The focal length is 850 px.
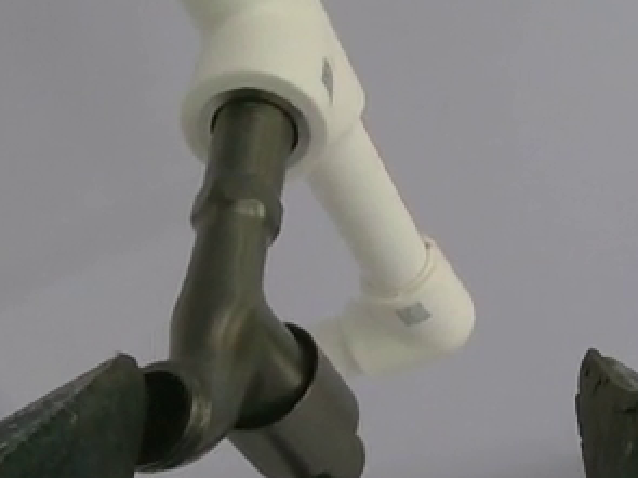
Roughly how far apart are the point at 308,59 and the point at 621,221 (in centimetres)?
37.8

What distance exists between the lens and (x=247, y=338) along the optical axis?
162 millimetres

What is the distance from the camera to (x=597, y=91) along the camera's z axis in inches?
19.73

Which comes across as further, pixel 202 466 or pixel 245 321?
pixel 202 466

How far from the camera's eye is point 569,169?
521 millimetres

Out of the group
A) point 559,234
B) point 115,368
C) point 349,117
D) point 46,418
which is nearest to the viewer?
point 46,418

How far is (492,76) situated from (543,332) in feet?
0.579

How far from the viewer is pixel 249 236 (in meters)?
0.176

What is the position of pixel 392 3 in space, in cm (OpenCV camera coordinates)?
(4.4, -13.8, 49.9)

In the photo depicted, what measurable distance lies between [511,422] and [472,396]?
0.035 metres

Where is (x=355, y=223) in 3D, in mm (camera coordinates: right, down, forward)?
(12, -5, 260)

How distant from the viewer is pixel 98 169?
56.3cm

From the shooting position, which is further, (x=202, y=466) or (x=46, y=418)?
(x=202, y=466)

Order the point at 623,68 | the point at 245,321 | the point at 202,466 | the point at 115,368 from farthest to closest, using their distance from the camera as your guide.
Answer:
the point at 202,466 > the point at 623,68 > the point at 245,321 > the point at 115,368

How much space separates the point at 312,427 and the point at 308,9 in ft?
0.341

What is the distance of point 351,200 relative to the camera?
0.253 metres

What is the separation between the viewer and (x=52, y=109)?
1.812ft

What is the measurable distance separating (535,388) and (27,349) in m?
0.362

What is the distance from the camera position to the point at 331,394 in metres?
0.189

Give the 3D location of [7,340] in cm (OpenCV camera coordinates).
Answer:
(-22.1, 7.3, 61.6)

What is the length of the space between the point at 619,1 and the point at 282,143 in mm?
356

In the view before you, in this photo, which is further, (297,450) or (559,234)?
(559,234)

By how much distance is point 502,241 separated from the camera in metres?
0.544
